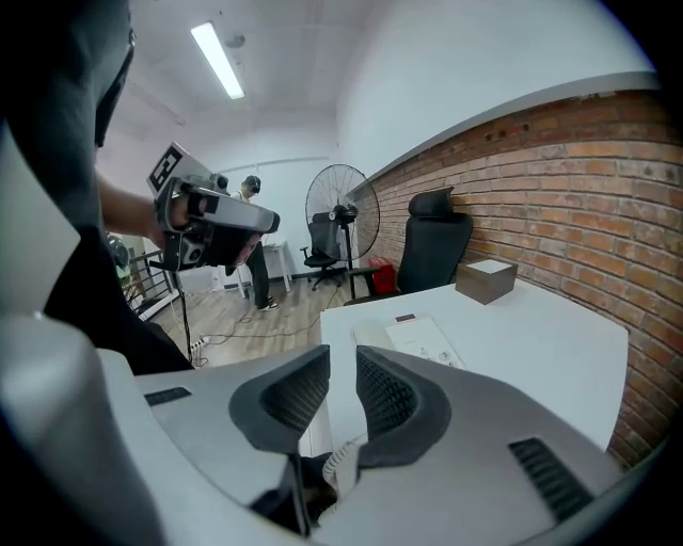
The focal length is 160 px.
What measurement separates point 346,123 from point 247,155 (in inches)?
70.43

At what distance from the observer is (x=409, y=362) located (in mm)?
78

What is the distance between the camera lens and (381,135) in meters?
1.16

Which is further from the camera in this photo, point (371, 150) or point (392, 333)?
point (371, 150)

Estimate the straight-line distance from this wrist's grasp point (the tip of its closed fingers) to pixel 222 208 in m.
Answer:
0.17

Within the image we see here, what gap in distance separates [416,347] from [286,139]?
11.141 feet

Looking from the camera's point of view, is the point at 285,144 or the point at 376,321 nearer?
the point at 376,321

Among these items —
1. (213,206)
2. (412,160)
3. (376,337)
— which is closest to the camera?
(213,206)

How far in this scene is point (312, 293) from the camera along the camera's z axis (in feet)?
7.71

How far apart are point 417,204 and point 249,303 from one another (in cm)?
245.7

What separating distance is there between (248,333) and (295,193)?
230.0 cm

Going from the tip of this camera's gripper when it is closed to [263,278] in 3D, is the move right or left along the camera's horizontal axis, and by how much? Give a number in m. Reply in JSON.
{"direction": "left", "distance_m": 0.998}

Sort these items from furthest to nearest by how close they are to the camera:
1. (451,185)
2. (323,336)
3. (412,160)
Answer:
(412,160) > (451,185) > (323,336)

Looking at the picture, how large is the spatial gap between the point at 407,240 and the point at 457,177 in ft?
1.69

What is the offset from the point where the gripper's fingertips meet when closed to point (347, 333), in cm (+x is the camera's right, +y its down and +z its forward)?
(1.8, 10.6, 27.6)

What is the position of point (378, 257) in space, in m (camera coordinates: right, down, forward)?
(0.420, -0.133, 1.874)

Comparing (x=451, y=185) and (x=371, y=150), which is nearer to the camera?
(x=451, y=185)

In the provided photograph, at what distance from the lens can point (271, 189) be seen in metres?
2.52

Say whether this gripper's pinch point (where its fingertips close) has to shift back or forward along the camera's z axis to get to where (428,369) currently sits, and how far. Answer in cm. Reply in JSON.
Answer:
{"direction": "back", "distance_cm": 3.9}

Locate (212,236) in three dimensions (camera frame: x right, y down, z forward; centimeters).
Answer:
(-17.3, -4.4, 18.0)

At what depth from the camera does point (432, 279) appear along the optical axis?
835mm

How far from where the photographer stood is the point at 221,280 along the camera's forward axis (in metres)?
2.79

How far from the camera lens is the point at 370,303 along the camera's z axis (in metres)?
0.50

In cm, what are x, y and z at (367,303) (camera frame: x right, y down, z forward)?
(8.0, 11.1, 50.6)

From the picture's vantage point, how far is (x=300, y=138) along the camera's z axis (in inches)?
93.37

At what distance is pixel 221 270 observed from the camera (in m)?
2.74

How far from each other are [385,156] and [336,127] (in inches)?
82.67
